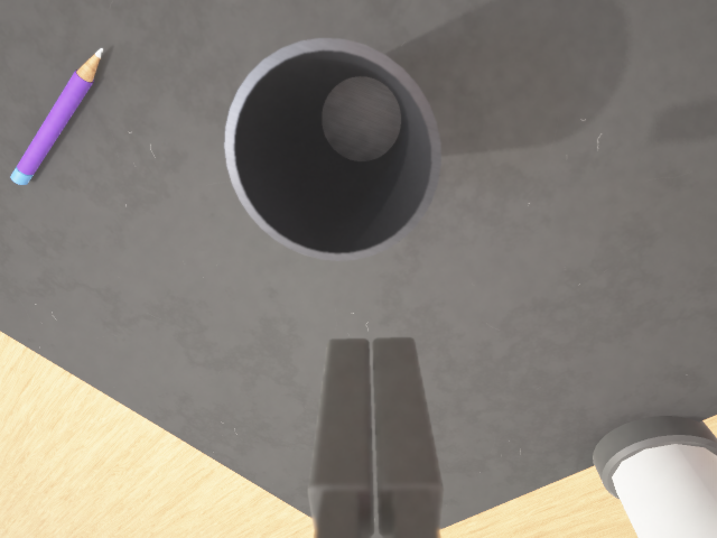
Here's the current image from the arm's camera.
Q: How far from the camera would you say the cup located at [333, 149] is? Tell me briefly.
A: Estimated at 21.7 cm.
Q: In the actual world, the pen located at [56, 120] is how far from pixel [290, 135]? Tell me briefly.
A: Best guess: 15.7 cm.
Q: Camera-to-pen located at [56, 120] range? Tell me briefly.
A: Depth: 22.3 cm.
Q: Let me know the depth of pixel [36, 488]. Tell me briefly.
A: 203.8 cm or so.
